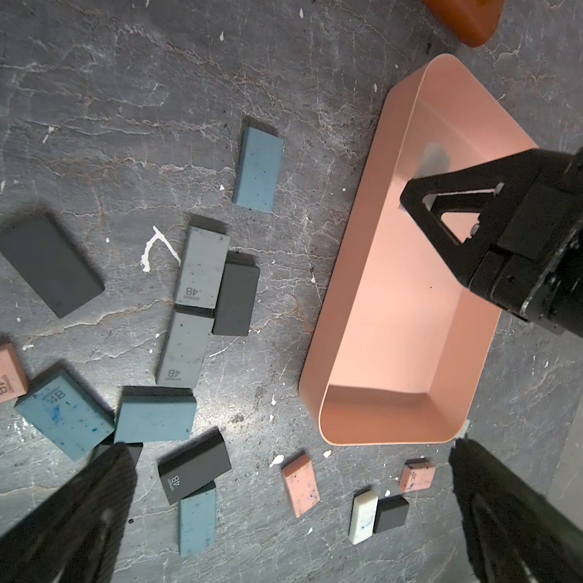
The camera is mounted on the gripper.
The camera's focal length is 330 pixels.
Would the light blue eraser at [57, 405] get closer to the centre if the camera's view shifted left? yes
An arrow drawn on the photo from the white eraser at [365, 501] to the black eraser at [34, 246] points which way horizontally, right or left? left
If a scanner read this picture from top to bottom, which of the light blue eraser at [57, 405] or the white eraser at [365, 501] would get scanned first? the light blue eraser
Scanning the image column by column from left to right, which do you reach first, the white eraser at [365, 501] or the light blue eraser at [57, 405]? the light blue eraser
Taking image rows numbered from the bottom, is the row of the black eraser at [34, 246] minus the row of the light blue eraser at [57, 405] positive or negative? positive
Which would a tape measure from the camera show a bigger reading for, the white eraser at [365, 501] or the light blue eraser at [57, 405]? the white eraser
